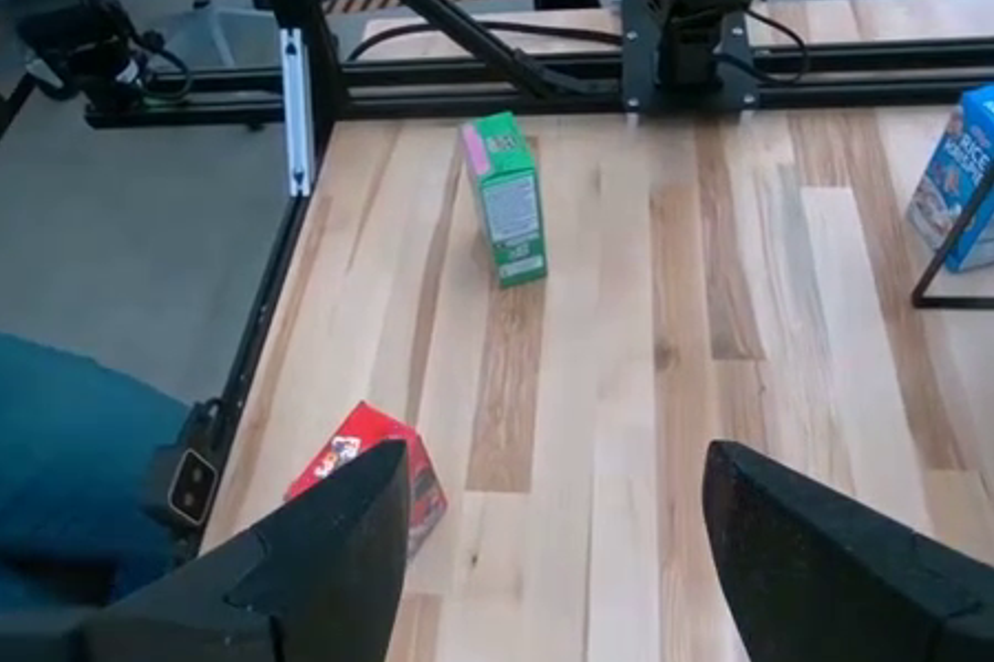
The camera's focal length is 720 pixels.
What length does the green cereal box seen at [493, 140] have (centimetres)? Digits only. 13.3
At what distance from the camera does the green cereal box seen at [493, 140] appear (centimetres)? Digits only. 53.3
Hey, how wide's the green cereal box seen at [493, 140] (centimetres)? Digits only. 4.6
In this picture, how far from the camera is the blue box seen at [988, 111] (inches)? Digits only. 19.4
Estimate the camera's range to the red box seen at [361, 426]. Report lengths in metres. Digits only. 0.408
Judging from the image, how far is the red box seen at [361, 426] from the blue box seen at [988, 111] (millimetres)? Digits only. 480
